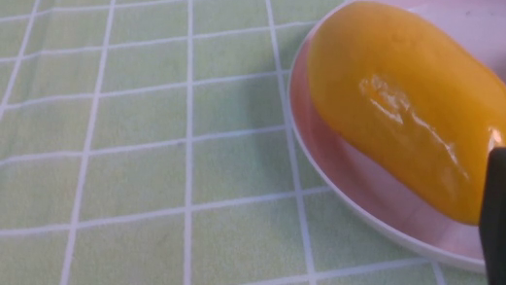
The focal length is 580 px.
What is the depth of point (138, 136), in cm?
29.0
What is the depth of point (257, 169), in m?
0.271
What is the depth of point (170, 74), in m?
0.322
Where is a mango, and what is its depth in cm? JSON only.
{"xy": [395, 86], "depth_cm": 23.3}
